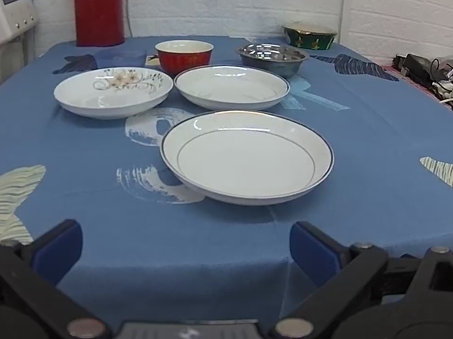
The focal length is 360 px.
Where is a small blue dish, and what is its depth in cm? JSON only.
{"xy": [110, 57], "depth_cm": 80.3}
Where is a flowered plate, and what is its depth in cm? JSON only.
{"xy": [113, 92], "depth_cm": 57.3}
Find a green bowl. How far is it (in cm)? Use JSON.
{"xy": [304, 40], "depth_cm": 91.9}
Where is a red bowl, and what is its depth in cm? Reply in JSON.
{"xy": [179, 55], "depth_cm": 61.5}
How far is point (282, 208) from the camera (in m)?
0.320
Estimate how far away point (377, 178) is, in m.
0.362
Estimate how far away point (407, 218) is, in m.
0.298
